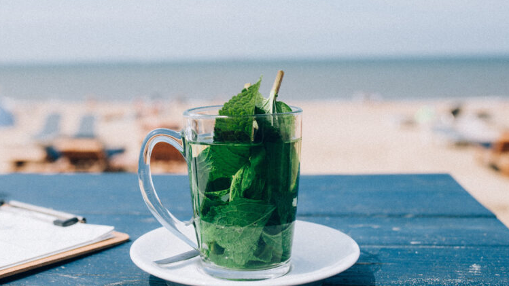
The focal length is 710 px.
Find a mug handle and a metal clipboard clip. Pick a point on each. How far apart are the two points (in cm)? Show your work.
Mug handle: at (150, 186), depth ≈ 46.0 cm
Metal clipboard clip: at (39, 212), depth ≈ 59.5 cm
Gap in the image plane ≈ 11.1 cm
Depth gap = 59.5 − 46.0 = 13.5 cm
Distance = √(gap in the image plane² + depth gap²) = √(11.1² + 13.5²) = 17.5 cm
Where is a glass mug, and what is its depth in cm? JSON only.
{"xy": [234, 189], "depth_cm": 42.6}
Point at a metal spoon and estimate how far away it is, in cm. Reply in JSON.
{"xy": [178, 257], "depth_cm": 47.1}
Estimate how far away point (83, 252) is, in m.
0.512
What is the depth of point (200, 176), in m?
0.445
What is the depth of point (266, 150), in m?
0.429
